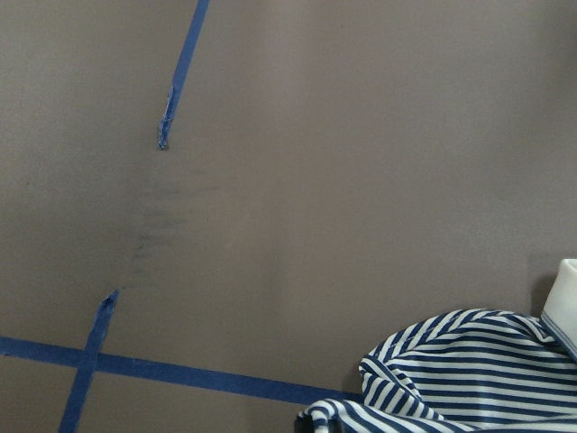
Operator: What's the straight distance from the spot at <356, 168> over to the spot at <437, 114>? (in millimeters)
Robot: 79mm
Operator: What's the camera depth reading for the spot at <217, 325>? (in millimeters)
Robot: 251mm
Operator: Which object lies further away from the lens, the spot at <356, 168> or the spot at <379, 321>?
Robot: The spot at <356, 168>
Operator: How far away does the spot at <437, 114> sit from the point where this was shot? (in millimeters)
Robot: 315mm
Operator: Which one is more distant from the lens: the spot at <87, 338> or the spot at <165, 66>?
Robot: The spot at <165, 66>
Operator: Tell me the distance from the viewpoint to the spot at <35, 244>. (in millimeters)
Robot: 271mm
